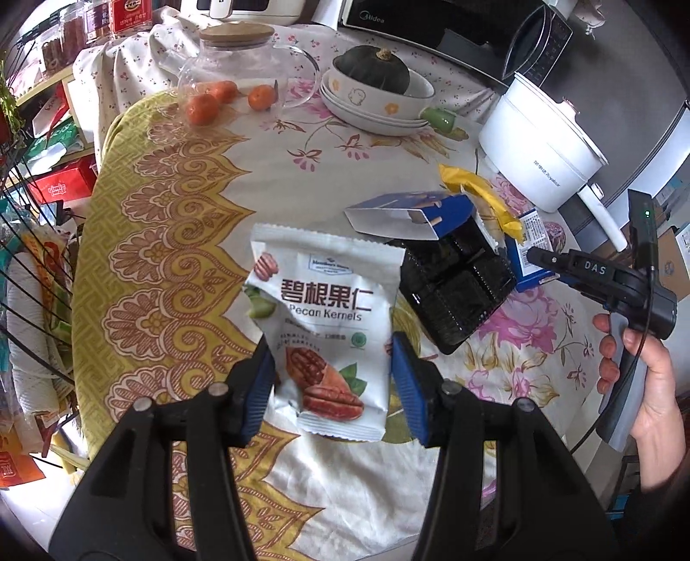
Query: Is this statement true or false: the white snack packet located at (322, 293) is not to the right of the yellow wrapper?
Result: True.
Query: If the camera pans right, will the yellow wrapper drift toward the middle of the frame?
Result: Yes.
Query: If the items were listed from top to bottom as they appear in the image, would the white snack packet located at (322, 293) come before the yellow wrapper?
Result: No.
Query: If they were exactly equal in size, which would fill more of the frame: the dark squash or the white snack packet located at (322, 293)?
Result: The white snack packet.
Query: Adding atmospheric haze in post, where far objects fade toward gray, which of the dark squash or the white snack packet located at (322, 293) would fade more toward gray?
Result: The dark squash.
